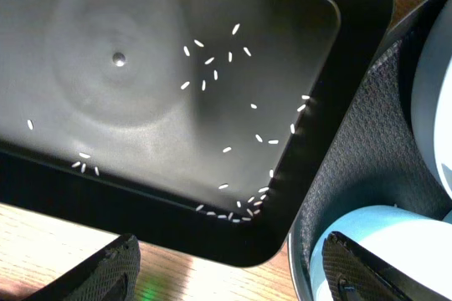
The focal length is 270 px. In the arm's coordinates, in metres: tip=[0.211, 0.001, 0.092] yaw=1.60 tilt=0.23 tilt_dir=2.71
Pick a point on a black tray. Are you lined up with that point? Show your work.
Black tray: at (61, 107)
Spot straight below the gripper: (215, 154)
Error right in the image ~ -0.112 m
Error up in the image ~ 0.036 m
Image right, in the arm's axes = (cos(yaw), sin(yaw)) = (cos(1.60), sin(1.60)) = (-0.029, 1.000)
Image up, in the arm's axes = (-sin(yaw), cos(yaw)) = (-1.000, -0.029)
Move = error right * image right + error up * image up = -0.112 * (-0.029, 1.000) + 0.036 * (-1.000, -0.029) = (-0.033, -0.113) m
Target = tip + move = (0.211, 0.001) + (-0.033, -0.113) = (0.178, -0.112) m
Length of the move = sqrt((-0.033)**2 + (-0.113)**2) = 0.118 m
Lined up (within 0.02 m)? 0.118 >= 0.02, so no
